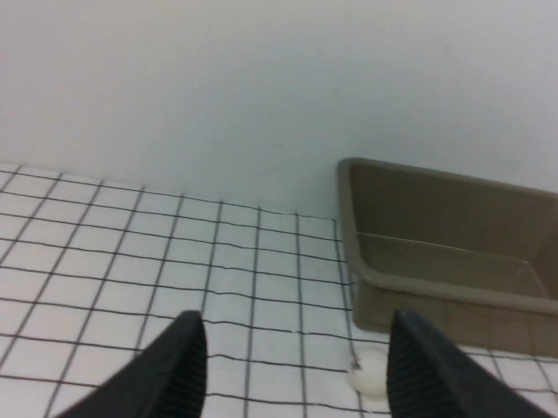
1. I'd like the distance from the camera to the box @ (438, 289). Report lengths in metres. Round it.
0.43
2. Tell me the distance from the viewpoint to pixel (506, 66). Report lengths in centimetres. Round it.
55
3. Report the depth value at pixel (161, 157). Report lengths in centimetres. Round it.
64
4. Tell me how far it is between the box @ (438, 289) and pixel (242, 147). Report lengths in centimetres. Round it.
30
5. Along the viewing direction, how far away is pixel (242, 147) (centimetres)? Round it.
63
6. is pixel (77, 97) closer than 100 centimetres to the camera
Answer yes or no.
Yes
